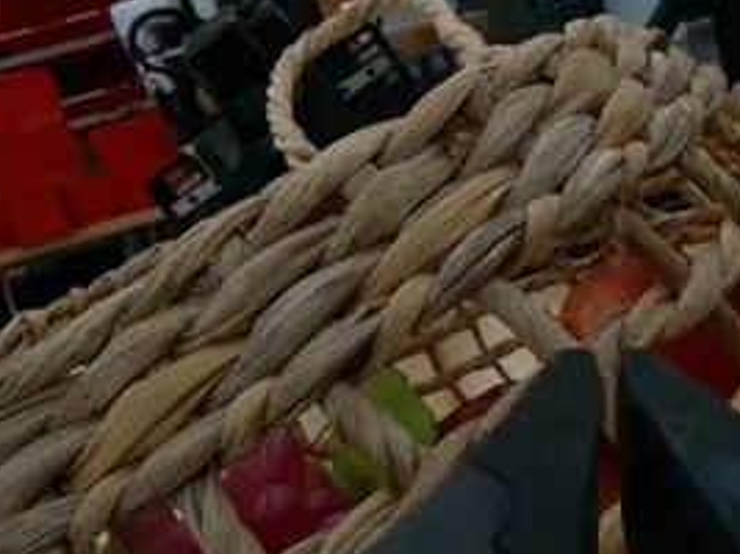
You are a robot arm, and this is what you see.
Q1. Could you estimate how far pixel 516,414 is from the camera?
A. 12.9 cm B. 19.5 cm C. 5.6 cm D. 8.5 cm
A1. D

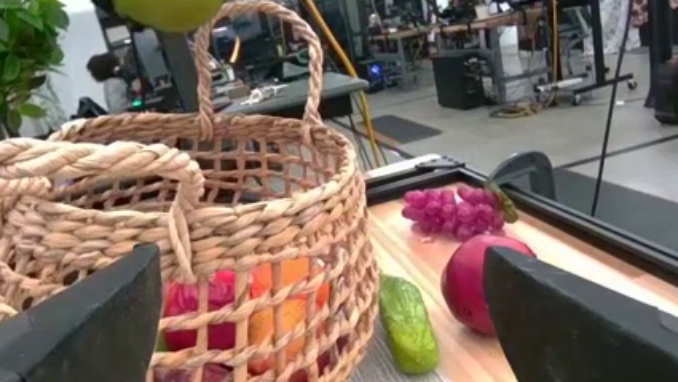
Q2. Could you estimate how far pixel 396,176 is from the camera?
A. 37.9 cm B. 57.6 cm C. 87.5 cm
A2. C

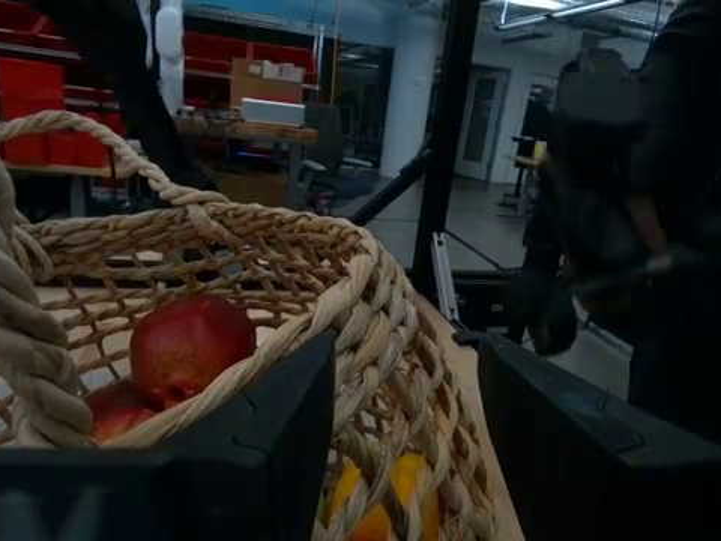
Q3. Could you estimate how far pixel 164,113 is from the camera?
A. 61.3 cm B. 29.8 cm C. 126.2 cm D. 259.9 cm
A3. A

